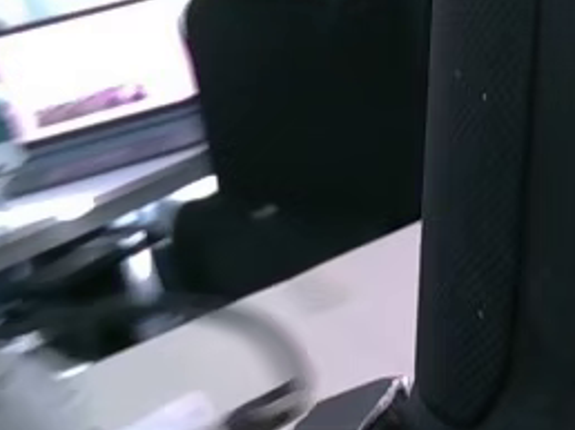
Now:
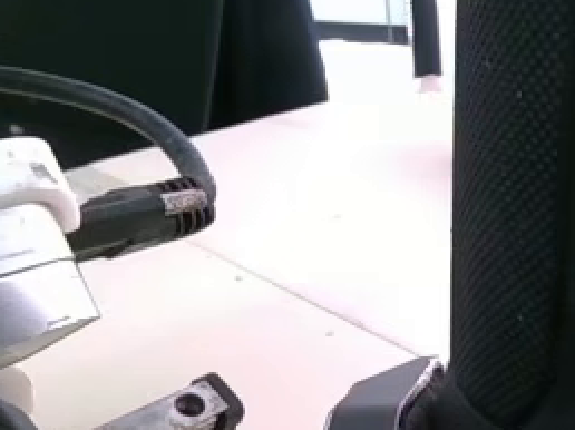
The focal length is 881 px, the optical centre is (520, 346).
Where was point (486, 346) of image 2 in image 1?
on the gripper
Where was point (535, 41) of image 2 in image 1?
on the gripper
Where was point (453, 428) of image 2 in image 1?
on the gripper
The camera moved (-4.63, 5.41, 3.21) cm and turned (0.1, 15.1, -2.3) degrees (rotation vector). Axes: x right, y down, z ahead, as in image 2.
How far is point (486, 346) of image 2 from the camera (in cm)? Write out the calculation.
In image 1: it moves with the camera, so can't triangulate
Depth: about 7.0 cm
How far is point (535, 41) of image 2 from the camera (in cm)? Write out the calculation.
In image 1: it moves with the camera, so can't triangulate
Depth: about 6.0 cm
